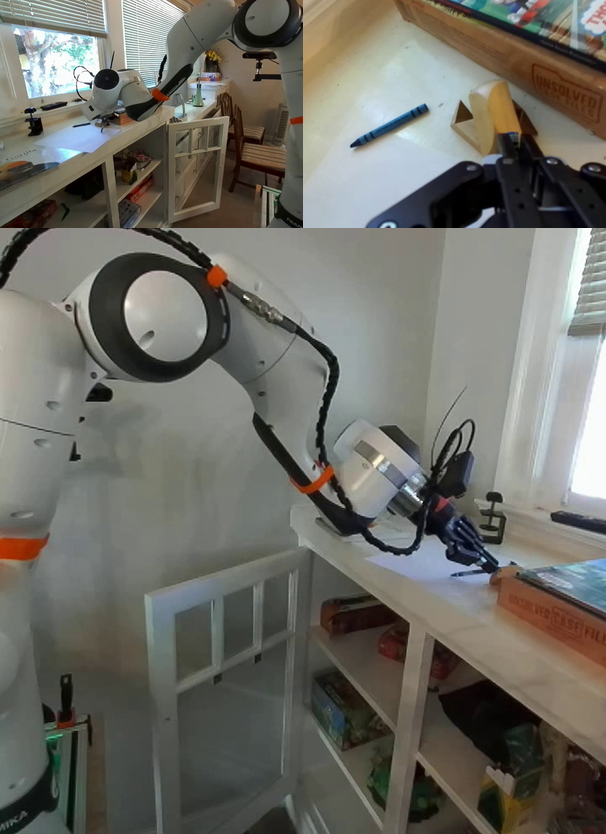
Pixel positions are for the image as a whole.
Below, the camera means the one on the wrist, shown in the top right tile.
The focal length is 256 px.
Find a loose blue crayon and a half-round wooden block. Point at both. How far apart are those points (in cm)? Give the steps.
Loose blue crayon: at (389, 126), depth ~ 25.0 cm
Half-round wooden block: at (500, 108), depth ~ 17.3 cm
Offset across the image ~ 10.0 cm
Depth offset = 25.0 - 17.3 = 7.7 cm
Straight-line distance = sqrt(offset across the image**2 + depth offset**2) = sqrt(10.0**2 + 7.7**2) = 12.6 cm
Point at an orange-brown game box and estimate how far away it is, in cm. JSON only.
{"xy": [507, 59], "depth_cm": 21.2}
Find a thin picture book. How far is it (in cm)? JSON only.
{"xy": [556, 27], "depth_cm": 18.0}
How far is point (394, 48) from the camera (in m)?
0.322
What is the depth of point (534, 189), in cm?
13.2
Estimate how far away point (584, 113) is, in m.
0.185
